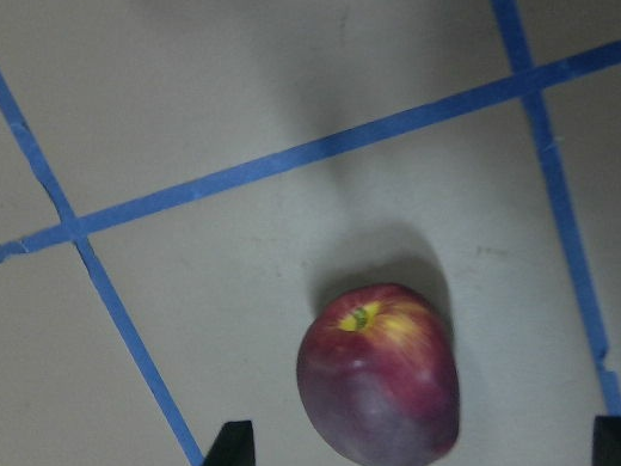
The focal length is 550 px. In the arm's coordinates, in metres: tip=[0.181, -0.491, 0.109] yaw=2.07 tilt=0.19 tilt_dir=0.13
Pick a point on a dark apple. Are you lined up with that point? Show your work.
Dark apple: at (377, 381)
Going straight down, the gripper lands at: (419, 272)
Offset right in the picture ≈ -0.017 m
Offset up in the picture ≈ -0.027 m
Picture right, in the arm's axes = (cos(yaw), sin(yaw)) = (cos(2.07), sin(2.07)) = (-0.479, 0.878)
Picture up, in the arm's axes = (-sin(yaw), cos(yaw)) = (-0.878, -0.479)
Move = offset right × picture right + offset up × picture up = -0.017 × (-0.479, 0.878) + (-0.027) × (-0.878, -0.479) = (0.032, -0.002) m
Goal = tip + move = (0.181, -0.491) + (0.032, -0.002) = (0.213, -0.493) m
Length of the move = √(0.032² + (-0.002)²) = 0.032 m
Lined up (within 0.02 m)? 0.032 ≥ 0.02, so no
